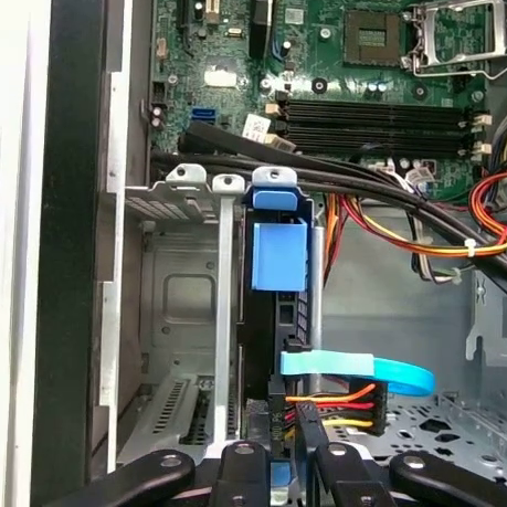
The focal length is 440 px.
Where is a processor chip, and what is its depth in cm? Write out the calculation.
Location: (372, 38)
Opposite edges: (345, 37), (399, 40)
Size in the image = √((399 − 345)² + (40 − 37)²) = 54 px
True size ≈ 4.0 cm
Distance = focal length × true size / size in the image = 440 × 4.0 / 54 = 32.6 cm
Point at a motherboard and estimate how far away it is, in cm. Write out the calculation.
Location: (306, 53)
Opposite edges: (152, 87), (484, 87)
Size in the image = 484 − 152 = 332 px
True size ≈ 24.2 cm
Distance = focal length × true size / size in the image = 440 × 24.2 / 332 = 32.1 cm
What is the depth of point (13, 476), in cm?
31.7
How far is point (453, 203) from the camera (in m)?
0.314
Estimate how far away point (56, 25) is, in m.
0.151
